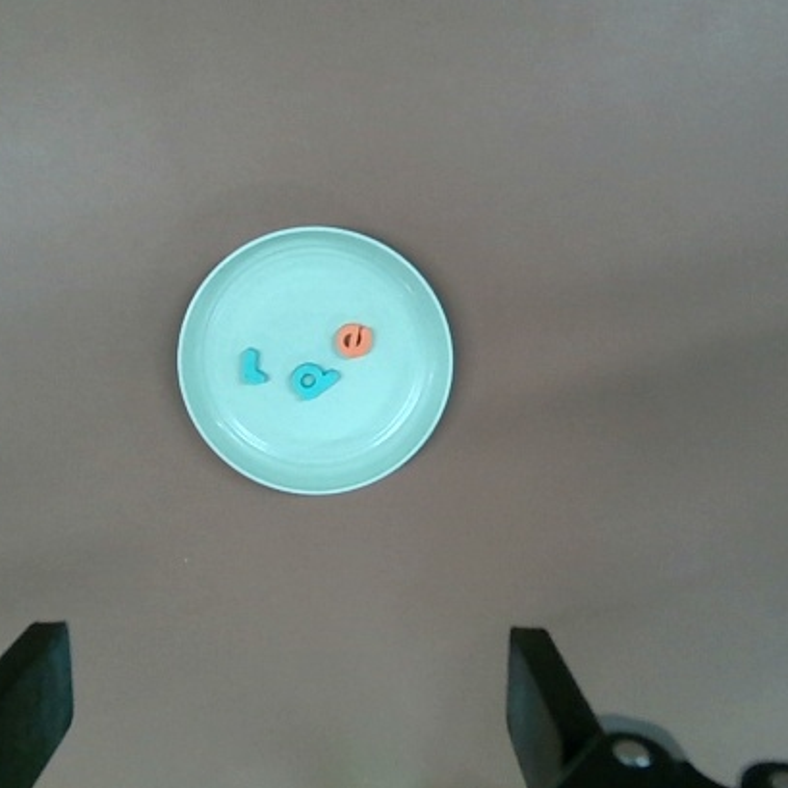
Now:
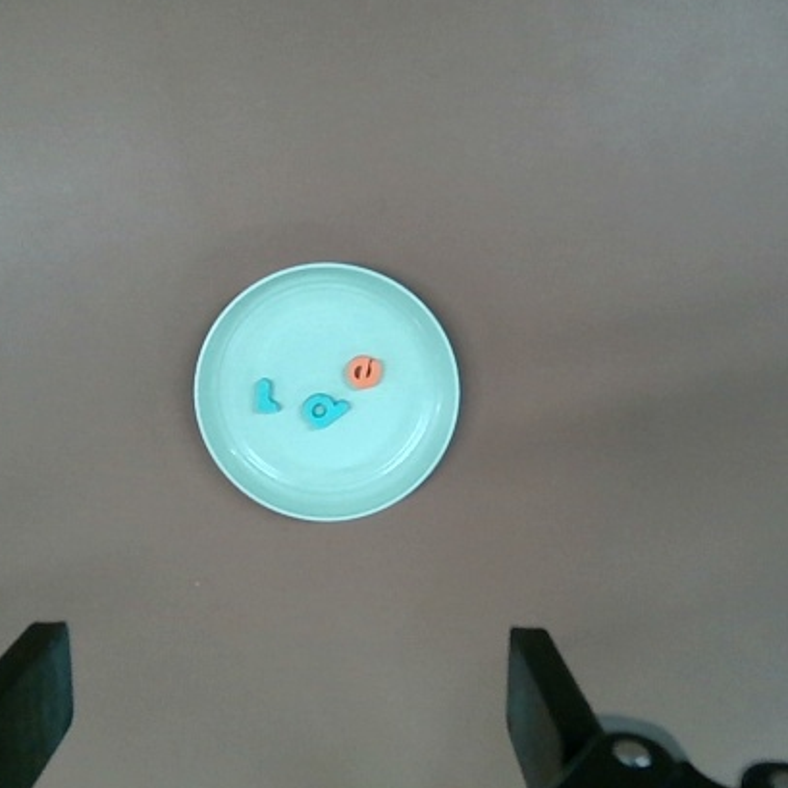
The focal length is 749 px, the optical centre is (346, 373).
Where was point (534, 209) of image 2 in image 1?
[530, 167]
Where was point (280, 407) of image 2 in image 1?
[267, 377]
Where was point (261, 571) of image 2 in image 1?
[250, 546]
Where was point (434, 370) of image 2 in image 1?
[426, 338]
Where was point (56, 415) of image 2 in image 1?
[35, 389]
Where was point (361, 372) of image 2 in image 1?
[351, 340]
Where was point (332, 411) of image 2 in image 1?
[321, 381]
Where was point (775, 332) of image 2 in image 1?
[779, 294]
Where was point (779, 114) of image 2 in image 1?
[786, 65]
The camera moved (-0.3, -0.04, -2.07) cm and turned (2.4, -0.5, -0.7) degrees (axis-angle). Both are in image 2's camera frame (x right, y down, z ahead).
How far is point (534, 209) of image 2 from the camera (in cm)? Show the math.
In image 1: (530, 167)
Lens distortion: small
Corrected for the turn = (530, 167) rotated by (-2.4, 0.5, 0.7) degrees = (537, 202)
Parallax in y = 202 - 209 = -7 px, too small to triangulate
Estimated depth ≈ 56.0 cm
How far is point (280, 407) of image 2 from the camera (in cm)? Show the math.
In image 1: (267, 377)
Lens distortion: small
Corrected for the turn = (267, 377) rotated by (-2.4, 0.5, 0.7) degrees = (273, 407)
Parallax in x = 273 - 280 = -7 px, too small to triangulate
Estimated depth ≈ 58.3 cm
